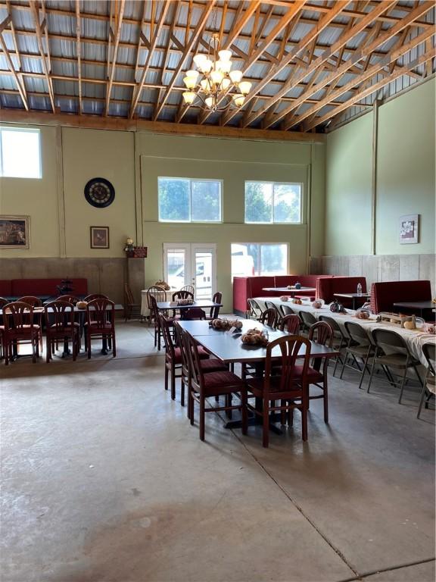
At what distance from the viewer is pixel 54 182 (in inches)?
442

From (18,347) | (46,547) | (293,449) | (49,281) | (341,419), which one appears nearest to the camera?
(46,547)

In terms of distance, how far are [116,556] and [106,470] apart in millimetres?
975

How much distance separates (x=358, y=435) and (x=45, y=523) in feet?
8.69

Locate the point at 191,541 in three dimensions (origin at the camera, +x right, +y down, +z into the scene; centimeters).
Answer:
(-15, 143, 234)

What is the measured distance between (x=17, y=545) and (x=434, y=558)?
2.33m

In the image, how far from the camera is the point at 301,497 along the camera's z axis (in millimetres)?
2768

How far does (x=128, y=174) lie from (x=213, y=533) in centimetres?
1076

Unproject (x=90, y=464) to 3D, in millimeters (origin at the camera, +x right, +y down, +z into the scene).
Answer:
(-1017, 1379, 3252)

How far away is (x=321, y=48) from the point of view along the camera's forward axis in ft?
30.6

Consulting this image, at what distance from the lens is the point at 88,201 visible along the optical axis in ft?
37.7

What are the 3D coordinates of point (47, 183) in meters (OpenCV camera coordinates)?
(-4.68, -2.94, 11.19)

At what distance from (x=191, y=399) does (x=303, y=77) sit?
7.73 m

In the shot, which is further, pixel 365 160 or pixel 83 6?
pixel 365 160

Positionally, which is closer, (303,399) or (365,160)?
(303,399)

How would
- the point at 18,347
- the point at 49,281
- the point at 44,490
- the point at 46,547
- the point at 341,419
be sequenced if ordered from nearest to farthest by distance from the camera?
the point at 46,547 < the point at 44,490 < the point at 341,419 < the point at 18,347 < the point at 49,281

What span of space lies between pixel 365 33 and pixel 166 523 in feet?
34.0

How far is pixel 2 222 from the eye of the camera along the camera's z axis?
35.8 ft

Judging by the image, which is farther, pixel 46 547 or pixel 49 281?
pixel 49 281

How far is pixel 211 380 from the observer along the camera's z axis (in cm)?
378

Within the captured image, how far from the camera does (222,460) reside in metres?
3.29

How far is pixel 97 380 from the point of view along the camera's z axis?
553cm

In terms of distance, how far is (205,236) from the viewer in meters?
12.4
